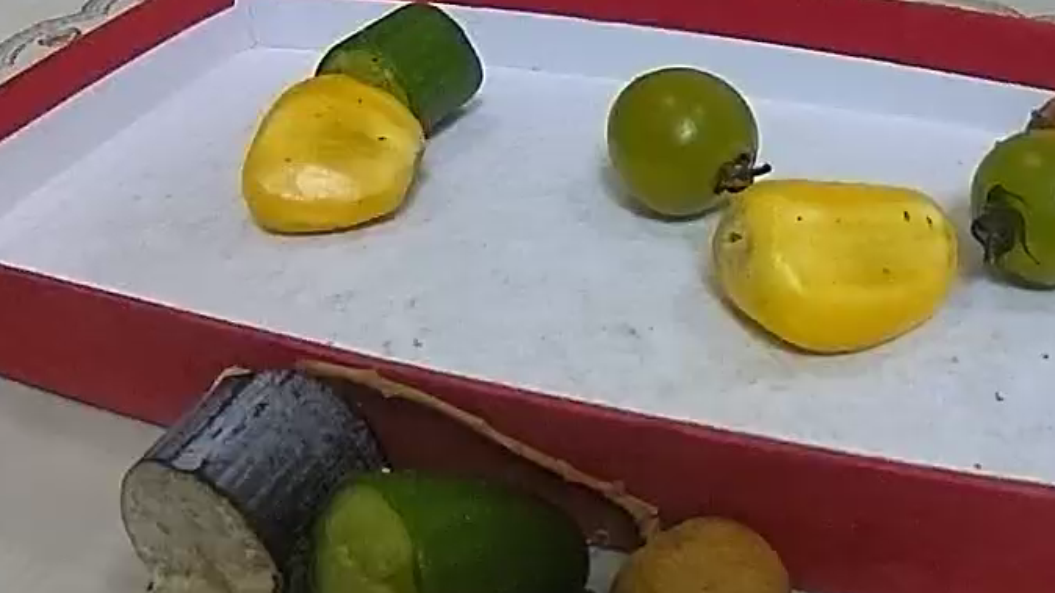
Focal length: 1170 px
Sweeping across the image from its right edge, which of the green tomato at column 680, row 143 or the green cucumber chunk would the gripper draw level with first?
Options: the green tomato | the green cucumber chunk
the green tomato
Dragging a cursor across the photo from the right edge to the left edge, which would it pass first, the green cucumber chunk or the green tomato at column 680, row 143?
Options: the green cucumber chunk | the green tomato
the green tomato
